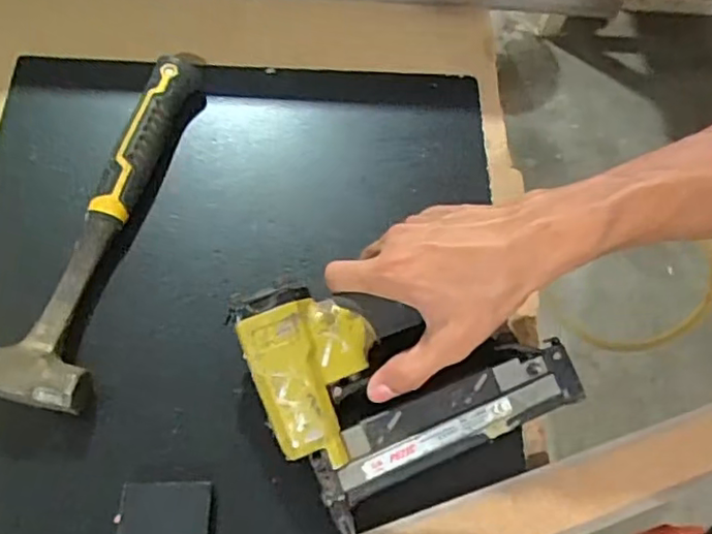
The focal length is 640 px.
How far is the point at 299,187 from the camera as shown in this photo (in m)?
0.493

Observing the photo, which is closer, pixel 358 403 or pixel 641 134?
pixel 358 403

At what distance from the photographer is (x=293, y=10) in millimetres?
585

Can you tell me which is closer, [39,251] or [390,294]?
[390,294]

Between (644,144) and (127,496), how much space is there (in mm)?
1741

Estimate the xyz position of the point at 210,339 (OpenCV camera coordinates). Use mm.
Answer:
(-98, 49, 438)

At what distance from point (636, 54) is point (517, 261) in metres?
1.685

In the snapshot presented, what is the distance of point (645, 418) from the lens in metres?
1.280

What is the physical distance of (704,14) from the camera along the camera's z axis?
1741 mm

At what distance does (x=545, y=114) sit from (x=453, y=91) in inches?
48.80

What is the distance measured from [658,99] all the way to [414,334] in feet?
5.689

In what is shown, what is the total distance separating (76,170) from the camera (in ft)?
1.609

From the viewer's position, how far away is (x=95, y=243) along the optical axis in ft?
1.480

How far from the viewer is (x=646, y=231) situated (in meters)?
0.357

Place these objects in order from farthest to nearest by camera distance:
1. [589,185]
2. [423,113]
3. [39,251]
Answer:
1. [423,113]
2. [39,251]
3. [589,185]

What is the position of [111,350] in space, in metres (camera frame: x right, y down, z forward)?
(-0.160, 0.055, 0.427)

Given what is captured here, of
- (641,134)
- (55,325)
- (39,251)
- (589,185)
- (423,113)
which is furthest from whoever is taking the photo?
(641,134)

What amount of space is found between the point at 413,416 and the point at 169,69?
32.3cm

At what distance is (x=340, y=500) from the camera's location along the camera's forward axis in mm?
373

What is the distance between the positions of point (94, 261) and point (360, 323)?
0.194 m

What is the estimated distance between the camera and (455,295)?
365 millimetres

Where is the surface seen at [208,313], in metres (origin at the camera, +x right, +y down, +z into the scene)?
(-0.101, 0.032, 0.444)

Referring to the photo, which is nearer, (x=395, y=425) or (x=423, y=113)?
(x=395, y=425)
